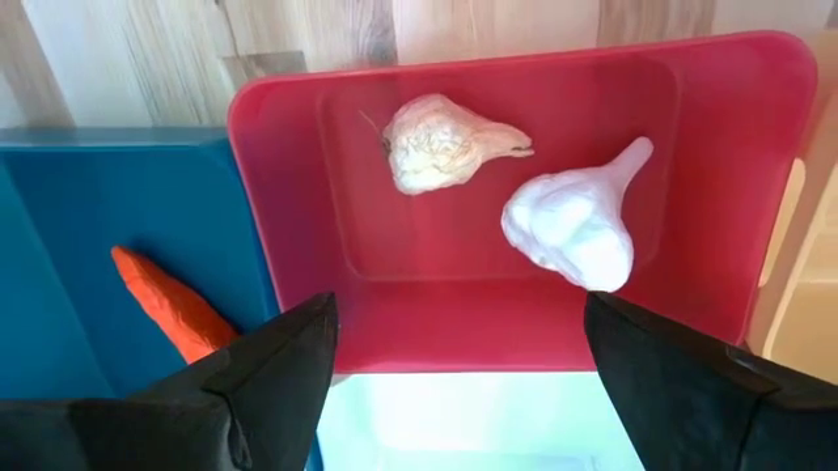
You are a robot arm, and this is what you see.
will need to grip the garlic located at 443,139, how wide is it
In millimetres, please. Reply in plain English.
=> Approximately 34 millimetres.
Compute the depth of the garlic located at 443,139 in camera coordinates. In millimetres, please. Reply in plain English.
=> 167 millimetres from the camera.
